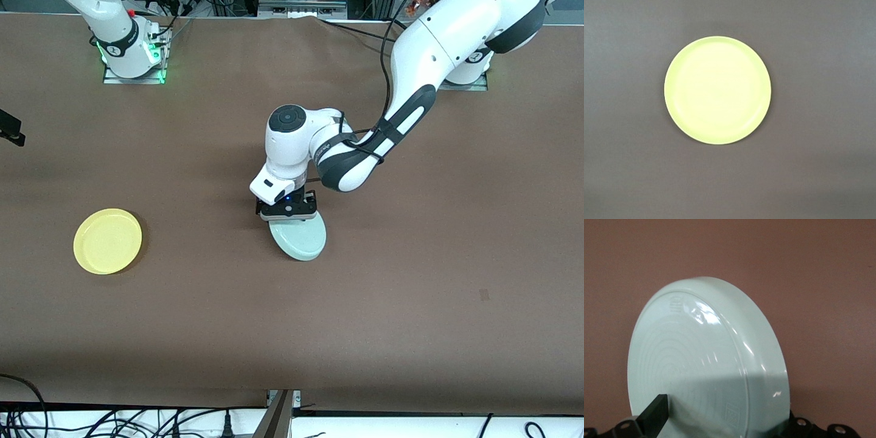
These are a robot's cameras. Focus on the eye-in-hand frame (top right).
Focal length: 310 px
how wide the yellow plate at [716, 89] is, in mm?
185

